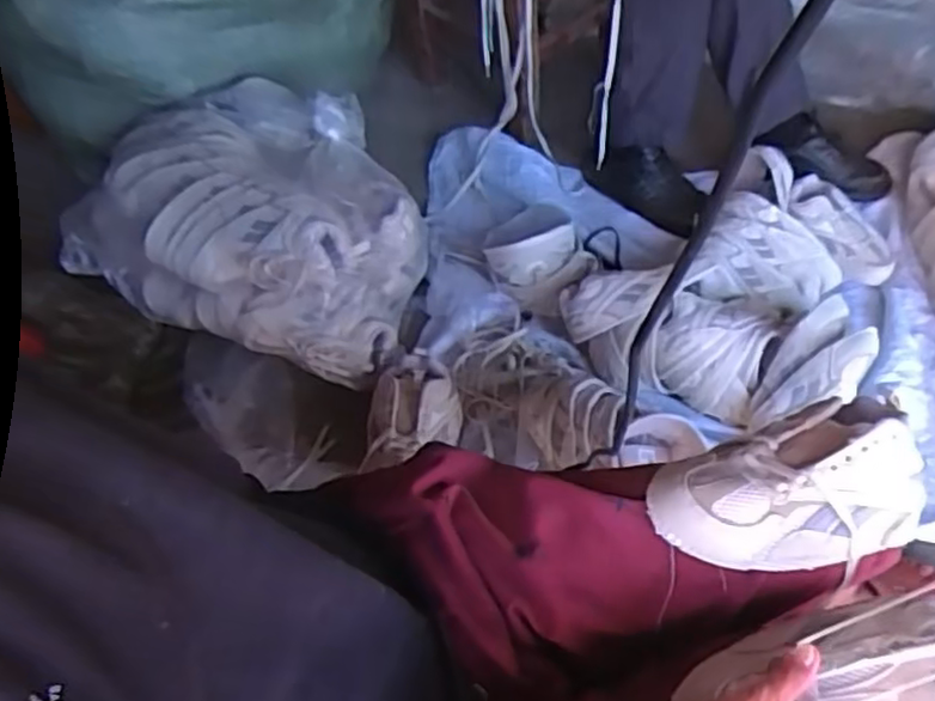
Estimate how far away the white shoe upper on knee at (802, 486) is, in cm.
54.8
